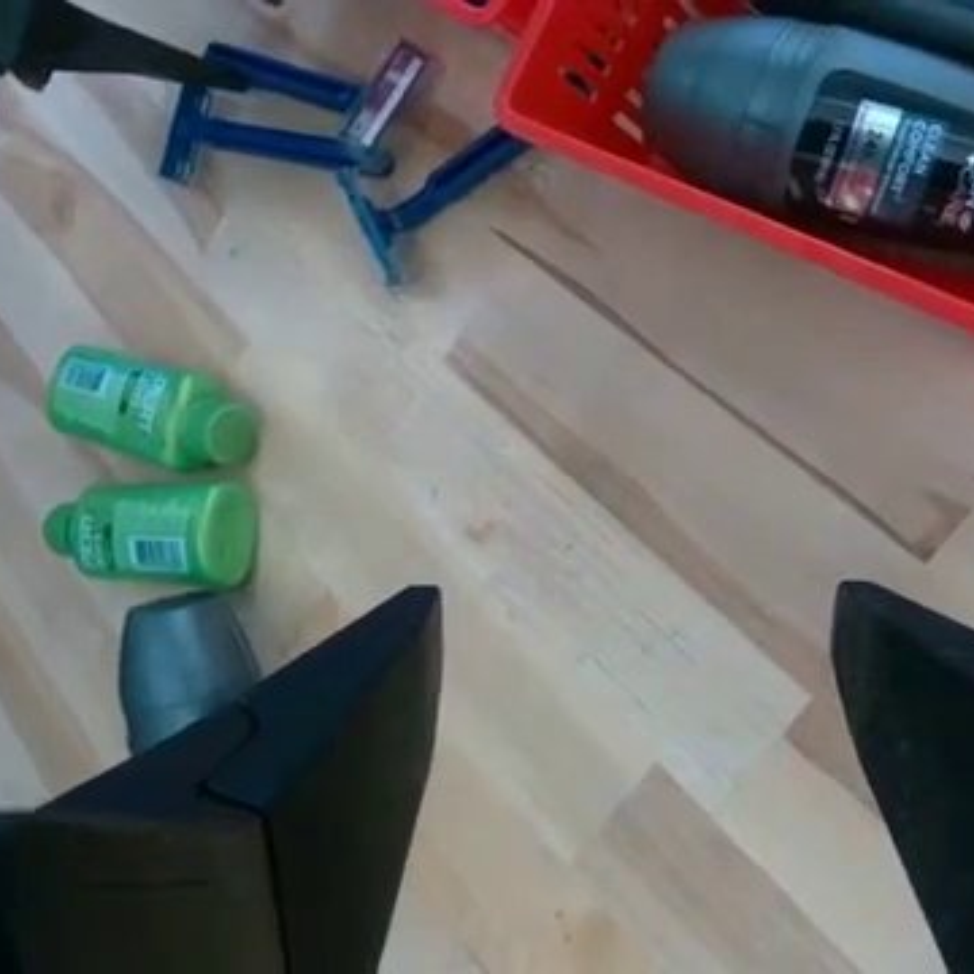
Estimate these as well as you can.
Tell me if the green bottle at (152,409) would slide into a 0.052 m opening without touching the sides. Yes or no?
yes
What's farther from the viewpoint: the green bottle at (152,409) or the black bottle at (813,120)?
the green bottle
